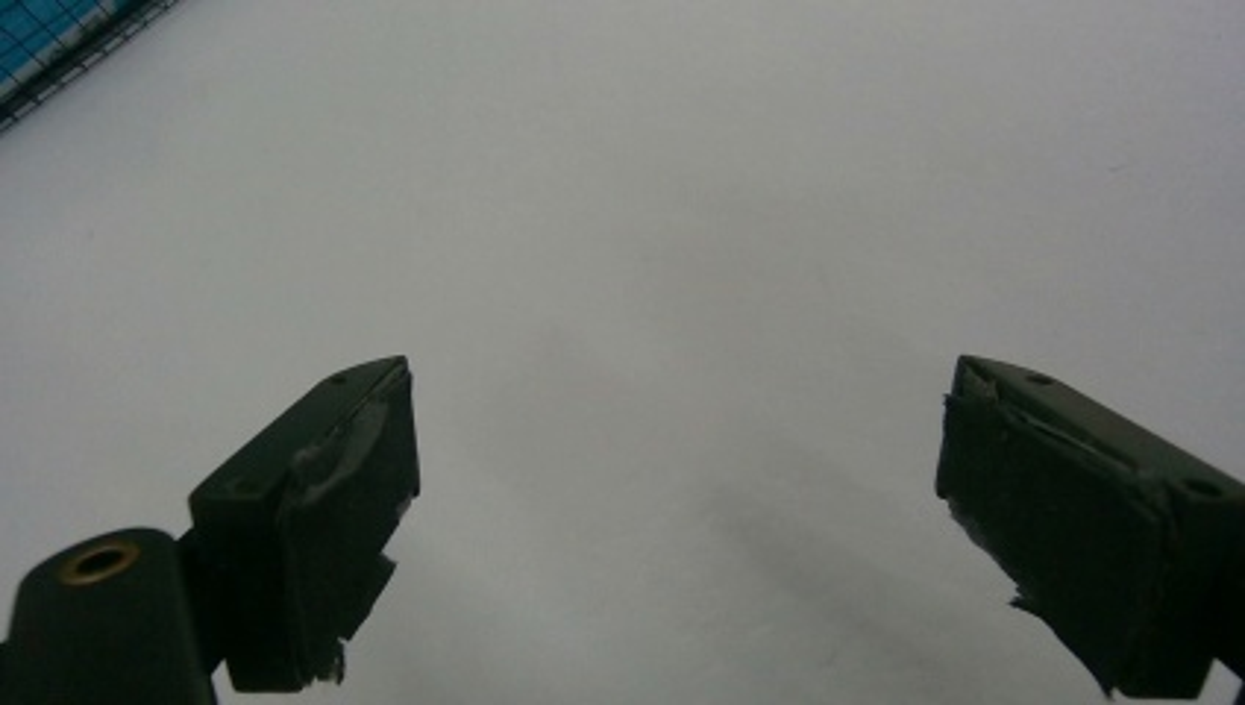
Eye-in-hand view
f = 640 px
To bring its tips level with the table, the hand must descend 5 centimeters.
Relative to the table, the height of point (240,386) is 0 centimeters.
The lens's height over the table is 15 centimeters.
